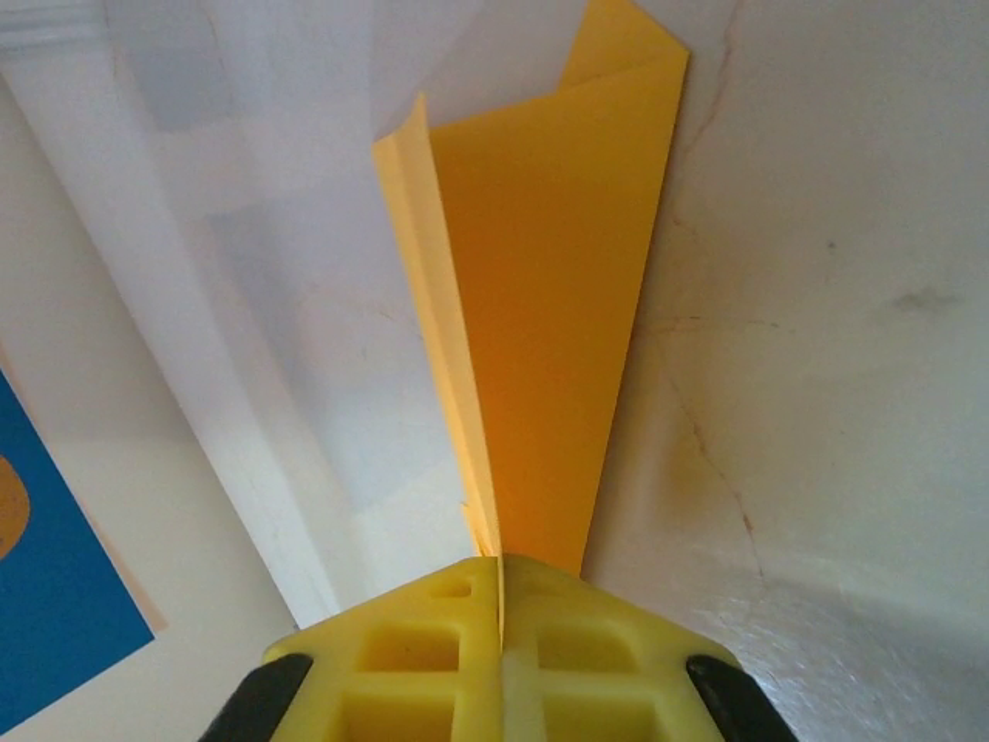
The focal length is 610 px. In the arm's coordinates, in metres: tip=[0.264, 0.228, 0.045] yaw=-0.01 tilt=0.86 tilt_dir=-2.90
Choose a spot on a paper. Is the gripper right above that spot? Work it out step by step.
Paper: pixel (527, 251)
Going straight down, the gripper lands at: (641, 478)
Error right in the picture ≈ -0.020 m
Error up in the picture ≈ 0.041 m
Picture right, in the arm's axes = (cos(yaw), sin(yaw)) = (cos(-0.01), sin(-0.01)) = (1.000, -0.010)
Picture up, in the arm's axes = (-sin(yaw), cos(yaw)) = (0.010, 1.000)
Move = error right × picture right + error up × picture up = -0.020 × (1.000, -0.010) + 0.041 × (0.010, 1.000) = (-0.020, 0.041) m
New position = tip + move = (0.264, 0.228) + (-0.020, 0.041) = (0.244, 0.269) m
Length of the move = √((-0.020)² + 0.041²) = 0.046 m
Lined up (within 0.02 m)? 0.046 ≥ 0.02, so no
